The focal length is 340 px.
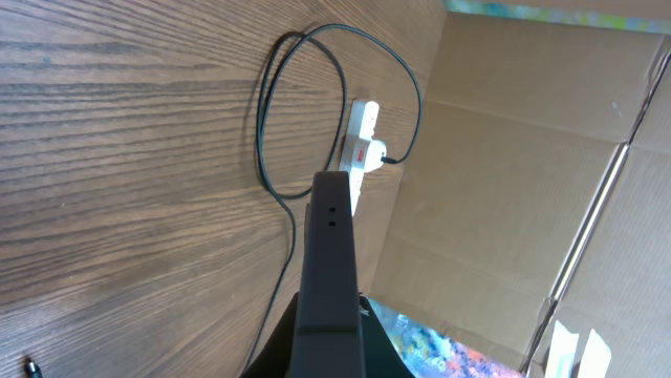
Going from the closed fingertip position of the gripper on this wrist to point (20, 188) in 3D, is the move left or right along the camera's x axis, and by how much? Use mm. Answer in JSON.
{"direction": "left", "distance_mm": 182}

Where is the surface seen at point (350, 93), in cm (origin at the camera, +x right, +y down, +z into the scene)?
(2.1, -14.5, 51.7)

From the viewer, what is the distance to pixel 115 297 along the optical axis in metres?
0.273

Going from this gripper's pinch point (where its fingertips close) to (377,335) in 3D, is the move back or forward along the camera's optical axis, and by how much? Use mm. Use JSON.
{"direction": "back", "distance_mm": 27}

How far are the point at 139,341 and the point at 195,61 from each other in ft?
0.832

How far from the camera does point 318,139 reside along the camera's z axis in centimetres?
47.4

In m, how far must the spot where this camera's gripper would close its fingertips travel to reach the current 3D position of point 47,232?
0.219

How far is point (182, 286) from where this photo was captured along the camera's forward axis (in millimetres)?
336

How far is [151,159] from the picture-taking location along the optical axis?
0.262 m

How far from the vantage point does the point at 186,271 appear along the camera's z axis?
33.2cm

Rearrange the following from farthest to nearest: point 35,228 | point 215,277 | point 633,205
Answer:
point 633,205 > point 215,277 > point 35,228

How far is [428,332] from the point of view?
956 mm

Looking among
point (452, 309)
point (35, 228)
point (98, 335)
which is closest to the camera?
point (35, 228)

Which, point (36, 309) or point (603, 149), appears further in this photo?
point (603, 149)

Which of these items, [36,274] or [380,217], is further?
[380,217]

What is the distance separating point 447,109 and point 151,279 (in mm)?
762

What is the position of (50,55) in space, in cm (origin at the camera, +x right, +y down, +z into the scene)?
(-16.0, -7.5, 18.9)

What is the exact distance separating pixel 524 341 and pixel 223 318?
0.772 meters

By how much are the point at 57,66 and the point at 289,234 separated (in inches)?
13.32

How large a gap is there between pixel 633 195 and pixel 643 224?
6.2cm

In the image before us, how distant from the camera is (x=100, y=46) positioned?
208 mm

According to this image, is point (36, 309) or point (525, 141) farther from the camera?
point (525, 141)

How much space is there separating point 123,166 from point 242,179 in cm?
13.0

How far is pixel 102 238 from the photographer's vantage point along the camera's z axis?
0.247 meters

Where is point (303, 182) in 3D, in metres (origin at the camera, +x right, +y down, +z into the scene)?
(-0.046, -0.010, 0.475)

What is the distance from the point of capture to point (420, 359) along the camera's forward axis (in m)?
0.980

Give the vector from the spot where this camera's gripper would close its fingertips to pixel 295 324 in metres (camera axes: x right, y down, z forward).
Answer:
(-0.008, -0.005, -0.024)
